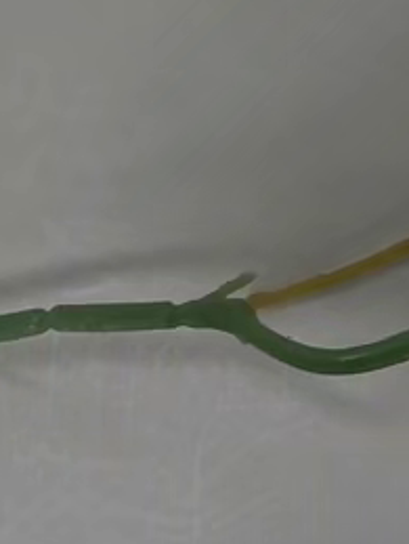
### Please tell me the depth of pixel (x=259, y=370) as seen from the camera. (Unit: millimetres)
It's roughly 182 millimetres from the lens.

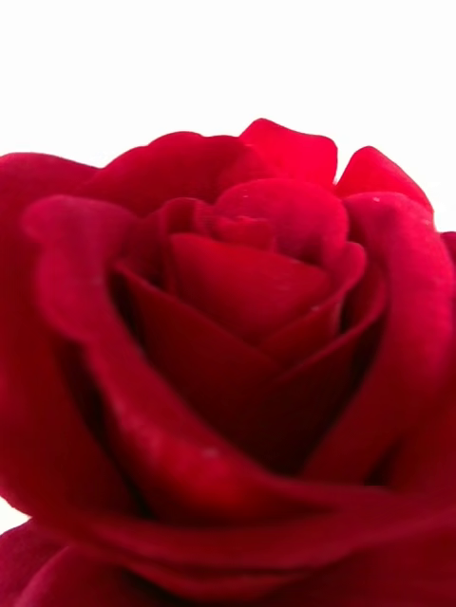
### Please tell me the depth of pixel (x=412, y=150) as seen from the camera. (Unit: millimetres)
It's roughly 239 millimetres from the lens.

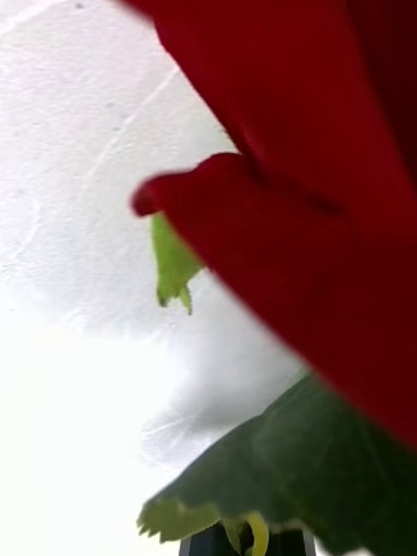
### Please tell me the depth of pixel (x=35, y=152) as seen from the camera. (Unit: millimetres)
It's roughly 82 millimetres from the lens.

